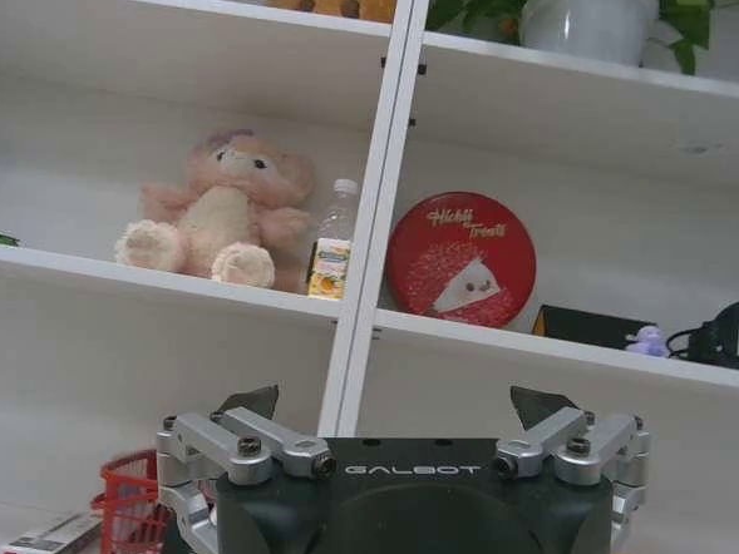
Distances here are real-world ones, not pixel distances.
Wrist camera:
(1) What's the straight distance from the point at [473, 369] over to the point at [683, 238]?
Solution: roughly 40.8 centimetres
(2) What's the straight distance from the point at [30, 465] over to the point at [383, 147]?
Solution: roughly 69.5 centimetres
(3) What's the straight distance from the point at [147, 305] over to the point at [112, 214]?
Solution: roughly 16.6 centimetres
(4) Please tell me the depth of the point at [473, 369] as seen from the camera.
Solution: Looks like 75.5 centimetres.
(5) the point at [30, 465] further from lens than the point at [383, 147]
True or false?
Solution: True.
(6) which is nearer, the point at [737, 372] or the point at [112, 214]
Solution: The point at [737, 372], by the look of it.
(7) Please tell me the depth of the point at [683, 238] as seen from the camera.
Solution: About 79.3 centimetres.
